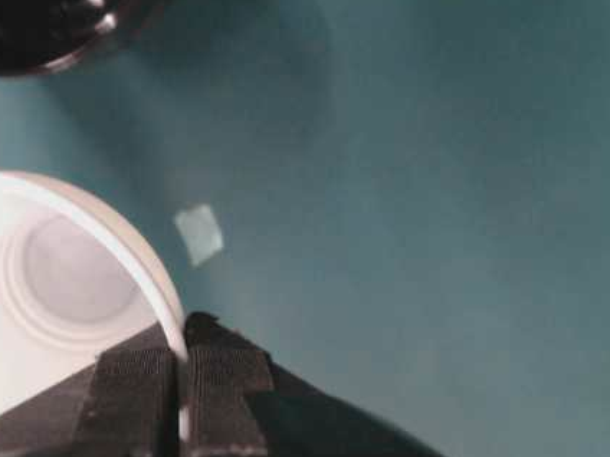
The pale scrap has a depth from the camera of 296 mm.
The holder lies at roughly 266 mm from the camera.
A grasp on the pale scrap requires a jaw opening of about 13 mm.
